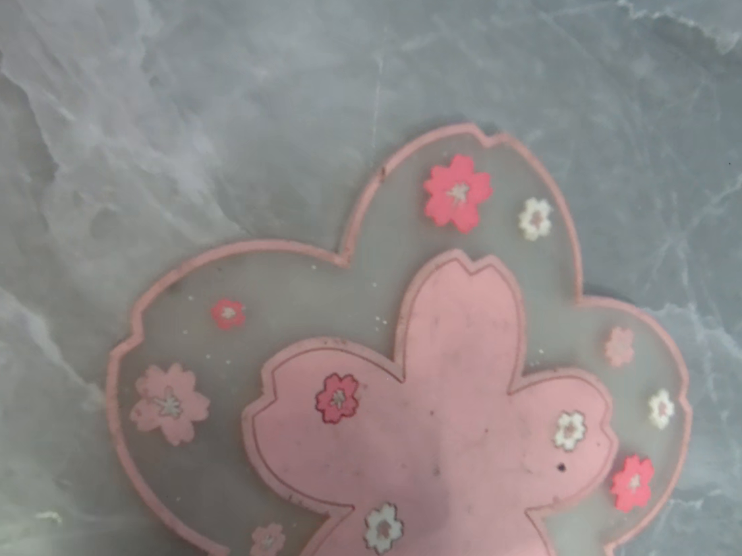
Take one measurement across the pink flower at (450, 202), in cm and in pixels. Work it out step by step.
Real size ≈ 1.8 cm
Edges: (440, 226), (471, 159)
Size in the image = √((471 − 440)² + (226 − 159)²) = 74 px
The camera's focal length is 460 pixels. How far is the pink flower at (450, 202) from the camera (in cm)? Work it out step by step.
Distance from the camera = focal length × real size / size in the image = 460 × 1.8 / 74 = 11.2 cm
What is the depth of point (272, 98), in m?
0.100
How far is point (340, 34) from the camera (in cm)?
10.4
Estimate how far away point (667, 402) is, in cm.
13.5
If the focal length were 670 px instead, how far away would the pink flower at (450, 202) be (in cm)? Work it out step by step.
Distance from the camera = focal length × real size / size in the image = 670 × 1.8 / 74 = 16.3 cm
